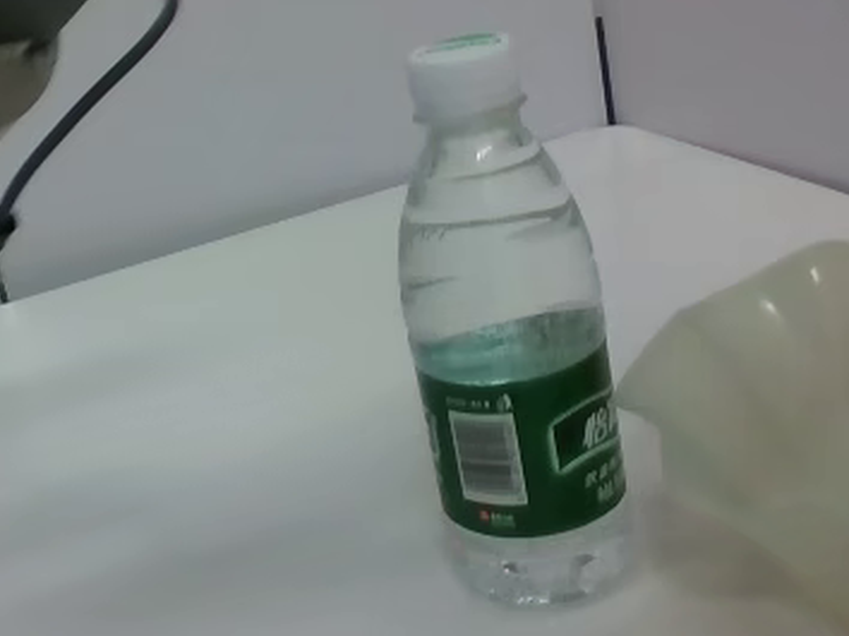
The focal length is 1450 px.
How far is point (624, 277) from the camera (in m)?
0.693
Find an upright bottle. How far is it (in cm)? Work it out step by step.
Position in the image: (514, 361)
Opposite edges: (464, 40), (545, 605)
Size in the image = sqrt((545 - 464)^2 + (605 - 40)^2) = 571 px
Real size: about 17.7 cm
Depth = focal length * real size / size in the image = 1450 * 17.7 / 571 = 44.9 cm
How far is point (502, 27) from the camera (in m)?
0.896
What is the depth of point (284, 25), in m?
0.870
